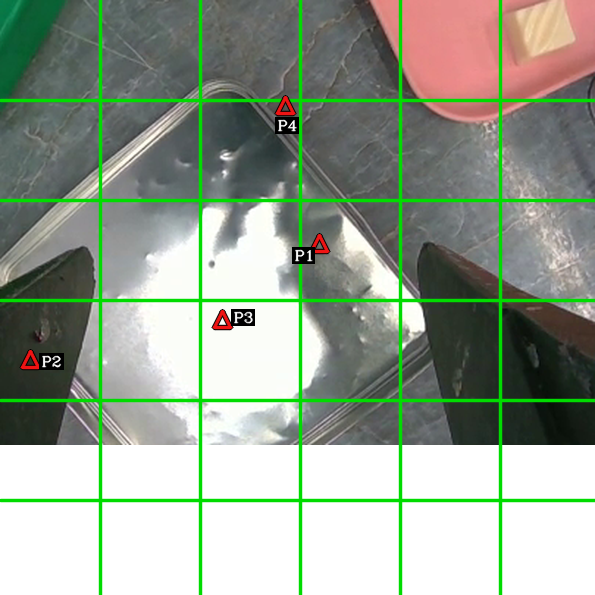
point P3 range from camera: 31.2 centimetres.
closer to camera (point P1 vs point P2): Point P2.
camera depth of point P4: 29.6 centimetres.
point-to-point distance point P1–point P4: 7.4 centimetres.
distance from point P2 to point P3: 20.7 centimetres.
